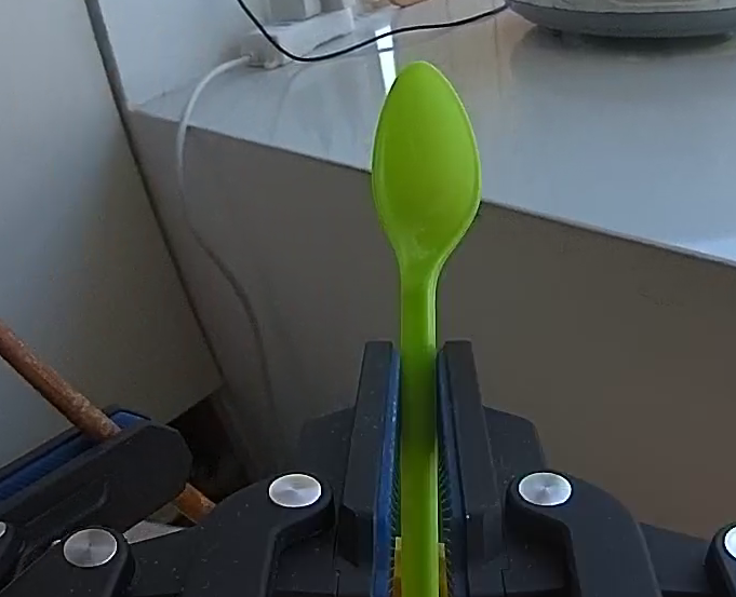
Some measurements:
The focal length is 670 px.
Prompt: Figure out whether the green plastic spoon @ [426, 163] or the surface at [122, 199] is nearer the camera.
1) the surface at [122, 199]
2) the green plastic spoon @ [426, 163]
Response: 2

Prompt: Work out how far the surface at [714, 312] is from the camera's viewpoint.
1) 22.1 centimeters
2) 40.4 centimeters
Response: 1

Prompt: How far is the surface at [221, 321] from where the picture was taken?
1) 13.3 centimeters
2) 28.2 centimeters
3) 59.9 centimeters
Response: 3

Prompt: Find the distance between the green plastic spoon @ [426, 163] and the surface at [547, 32].
1) 43.4 centimeters
2) 70.1 centimeters
Response: 1

Prompt: Quick one: the surface at [42, 268] nearer the lens than the surface at [578, 341]?
1) Yes
2) No
Response: 2

Prompt: Using depth, how far is the surface at [42, 268] from the surface at [714, 312]?
1) 239.3 centimeters
2) 51.2 centimeters
3) 110.7 centimeters
4) 517.2 centimeters
Response: 2

Prompt: Tell me: the surface at [547, 32] or the surface at [524, 487], which is nearer the camera?
1) the surface at [524, 487]
2) the surface at [547, 32]
Response: 1

